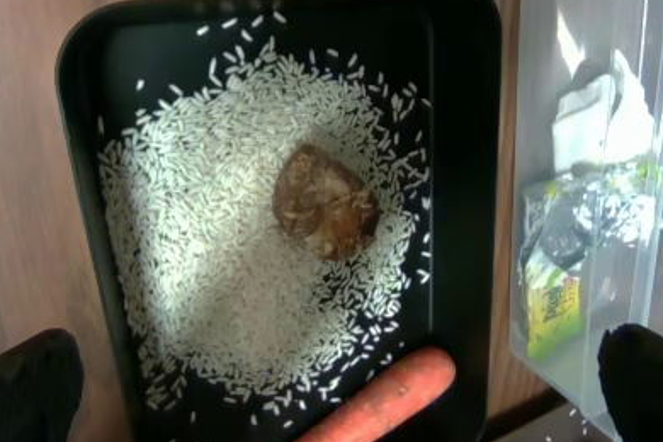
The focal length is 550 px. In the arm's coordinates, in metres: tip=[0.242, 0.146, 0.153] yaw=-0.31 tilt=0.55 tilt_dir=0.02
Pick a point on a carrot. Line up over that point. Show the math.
Carrot: pixel (419, 378)
Where the gripper would land: (145, 148)
Gap right in the image ≈ 0.133 m
Gap up in the image ≈ -0.147 m
Image right, in the arm's axes = (cos(yaw), sin(yaw)) = (cos(-0.31), sin(-0.31)) = (0.952, -0.305)
Image up, in the arm's axes = (-sin(yaw), cos(yaw)) = (0.305, 0.952)
Move = gap right · image right + gap up · image up = 0.133 · (0.952, -0.305) + (-0.147) · (0.305, 0.952) = (0.082, -0.181) m
Goal = tip + move = (0.242, 0.146) + (0.082, -0.181) = (0.324, -0.035) m
Distance to move = √(0.082² + (-0.181)²) = 0.199 m
Lined up already (within 0.02 m)? 0.199 ≥ 0.02, so no
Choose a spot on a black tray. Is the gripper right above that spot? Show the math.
Black tray: pixel (419, 31)
Where the gripper would land: (145, 148)
Gap right in the image ≈ 0.136 m
Gap up in the image ≈ 0.045 m
Image right, in the arm's axes = (cos(yaw), sin(yaw)) = (cos(-0.31), sin(-0.31)) = (0.952, -0.305)
Image up, in the arm's axes = (-sin(yaw), cos(yaw)) = (0.305, 0.952)
Move = gap right · image right + gap up · image up = 0.136 · (0.952, -0.305) + 0.045 · (0.305, 0.952) = (0.143, 0.001) m
Goal = tip + move = (0.242, 0.146) + (0.143, 0.001) = (0.385, 0.147) m
Distance to move = √(0.143² + 0.001²) = 0.143 m
Lined up (within 0.02 m)? 0.143 ≥ 0.02, so no
